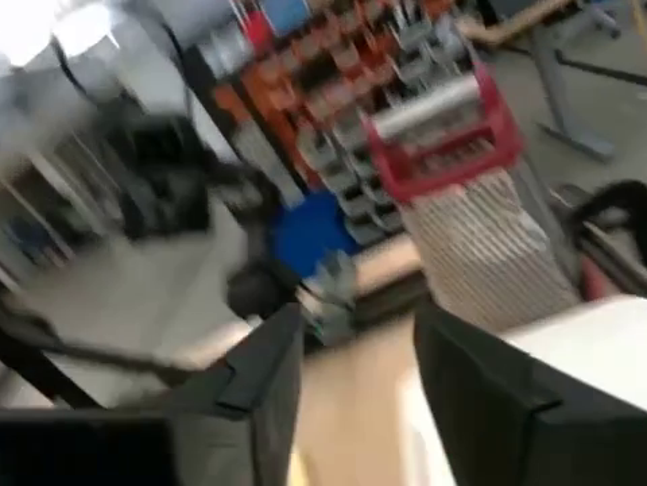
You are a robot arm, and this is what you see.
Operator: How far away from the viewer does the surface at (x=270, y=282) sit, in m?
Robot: 0.536 m
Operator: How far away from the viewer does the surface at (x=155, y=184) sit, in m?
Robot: 0.391 m
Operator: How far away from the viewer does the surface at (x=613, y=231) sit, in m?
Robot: 0.470 m
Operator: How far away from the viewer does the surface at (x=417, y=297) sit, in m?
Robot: 0.554 m
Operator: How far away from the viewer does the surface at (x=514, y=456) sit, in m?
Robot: 0.062 m
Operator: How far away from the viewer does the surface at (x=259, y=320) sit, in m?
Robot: 0.548 m
